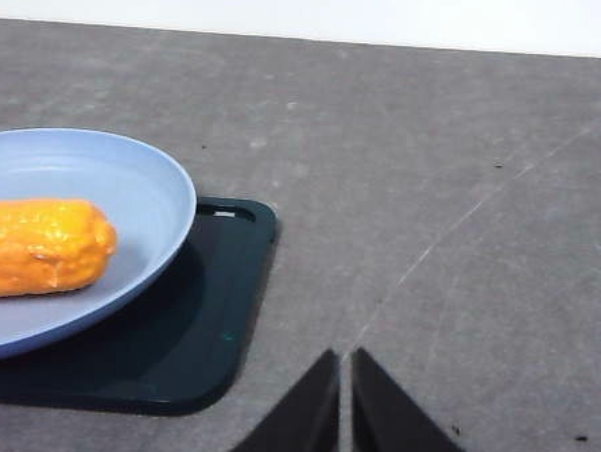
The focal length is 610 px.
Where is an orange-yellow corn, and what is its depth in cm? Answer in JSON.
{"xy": [2, 247], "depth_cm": 28.0}
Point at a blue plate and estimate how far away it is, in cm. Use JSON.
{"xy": [104, 176], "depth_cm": 39.0}
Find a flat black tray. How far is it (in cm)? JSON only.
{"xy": [190, 331], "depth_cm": 29.6}
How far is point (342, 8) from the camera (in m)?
0.698
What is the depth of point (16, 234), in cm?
28.1
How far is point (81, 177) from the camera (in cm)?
39.1
